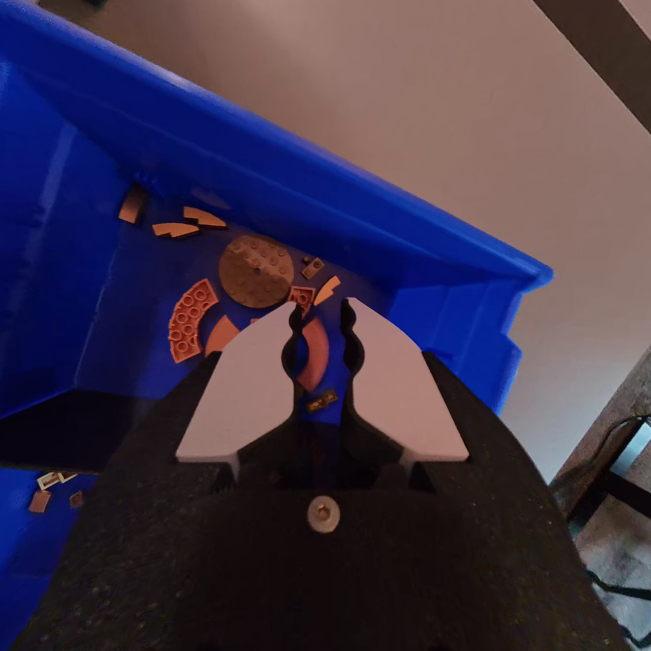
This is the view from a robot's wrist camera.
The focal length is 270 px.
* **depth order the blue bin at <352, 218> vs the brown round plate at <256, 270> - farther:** The brown round plate
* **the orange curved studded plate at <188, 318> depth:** 0.17m
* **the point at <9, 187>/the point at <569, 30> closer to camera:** The point at <9, 187>
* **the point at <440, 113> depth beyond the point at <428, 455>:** 0.13m
